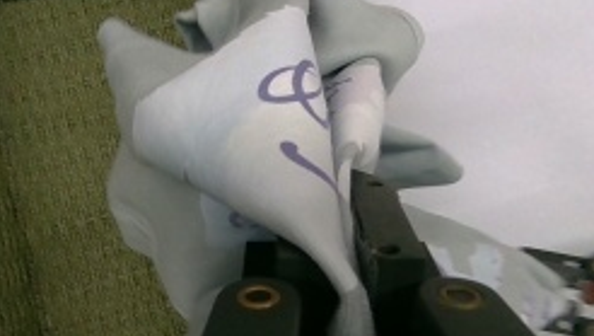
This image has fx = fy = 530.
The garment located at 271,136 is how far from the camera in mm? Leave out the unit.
93
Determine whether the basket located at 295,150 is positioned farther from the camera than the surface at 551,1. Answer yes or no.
no basket in this image
